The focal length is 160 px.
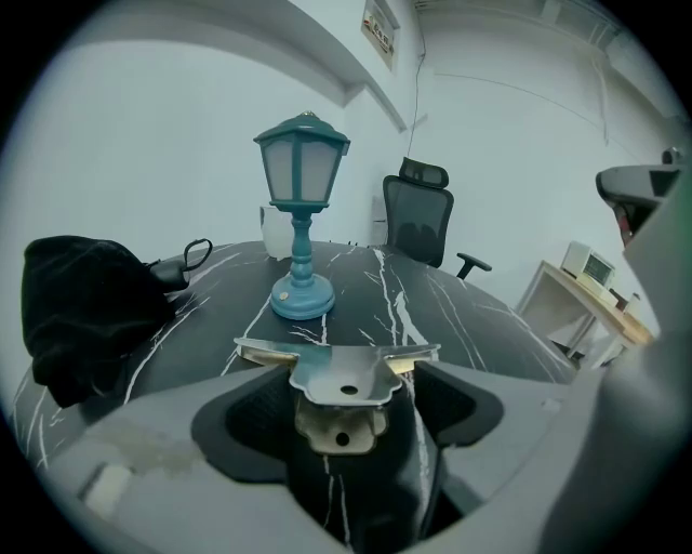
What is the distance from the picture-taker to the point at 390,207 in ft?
2.889

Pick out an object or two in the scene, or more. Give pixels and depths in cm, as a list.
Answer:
- teal lantern-shaped lamp (303,218): 13.1 cm

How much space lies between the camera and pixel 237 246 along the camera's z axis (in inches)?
12.88

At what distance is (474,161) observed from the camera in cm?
88.5

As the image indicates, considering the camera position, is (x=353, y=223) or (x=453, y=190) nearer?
(x=353, y=223)

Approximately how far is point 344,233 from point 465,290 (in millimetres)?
721

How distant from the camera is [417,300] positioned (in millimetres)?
214

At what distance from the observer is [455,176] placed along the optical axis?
1004mm

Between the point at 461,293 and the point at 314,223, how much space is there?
0.711 metres

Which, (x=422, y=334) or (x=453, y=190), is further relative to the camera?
(x=453, y=190)

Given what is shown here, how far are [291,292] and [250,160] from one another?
530 millimetres

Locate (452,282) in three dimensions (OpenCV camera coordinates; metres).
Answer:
(0.195, 0.006, 0.278)

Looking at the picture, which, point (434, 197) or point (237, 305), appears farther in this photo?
point (434, 197)

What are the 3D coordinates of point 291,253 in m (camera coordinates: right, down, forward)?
(-0.106, -0.049, 0.290)

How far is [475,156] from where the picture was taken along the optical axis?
862 mm

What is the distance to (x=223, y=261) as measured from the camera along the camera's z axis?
25.4cm

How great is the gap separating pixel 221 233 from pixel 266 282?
383 mm

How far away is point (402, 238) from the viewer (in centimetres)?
93.0
